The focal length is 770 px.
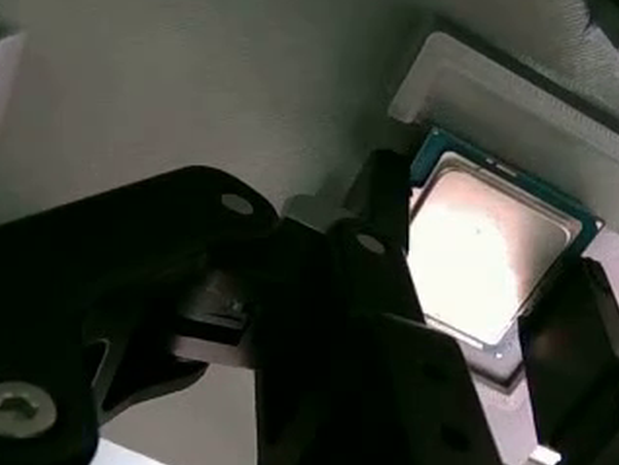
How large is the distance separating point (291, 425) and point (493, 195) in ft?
0.206

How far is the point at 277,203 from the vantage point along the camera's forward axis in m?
0.166

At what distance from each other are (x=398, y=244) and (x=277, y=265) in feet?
0.072

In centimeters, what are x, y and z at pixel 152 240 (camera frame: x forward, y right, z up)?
(10.2, -1.9, -0.1)

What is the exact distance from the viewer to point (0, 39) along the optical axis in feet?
0.514

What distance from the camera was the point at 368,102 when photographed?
0.153 meters

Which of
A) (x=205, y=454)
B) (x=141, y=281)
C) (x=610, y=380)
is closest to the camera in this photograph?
(x=141, y=281)

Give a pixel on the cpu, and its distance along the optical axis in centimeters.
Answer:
[487, 238], 14.6 centimeters

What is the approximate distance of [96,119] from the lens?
164 mm

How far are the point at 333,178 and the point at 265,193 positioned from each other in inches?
0.59

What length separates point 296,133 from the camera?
6.23 inches

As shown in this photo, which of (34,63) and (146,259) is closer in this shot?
(146,259)

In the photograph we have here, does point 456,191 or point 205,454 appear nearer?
point 456,191

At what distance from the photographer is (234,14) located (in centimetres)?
15.0

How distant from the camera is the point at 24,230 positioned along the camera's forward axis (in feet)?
0.314

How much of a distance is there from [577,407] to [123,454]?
13.4cm

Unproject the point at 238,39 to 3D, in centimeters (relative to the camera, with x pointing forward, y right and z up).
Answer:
(15.2, -1.3, 3.6)

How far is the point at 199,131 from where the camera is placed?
162 millimetres
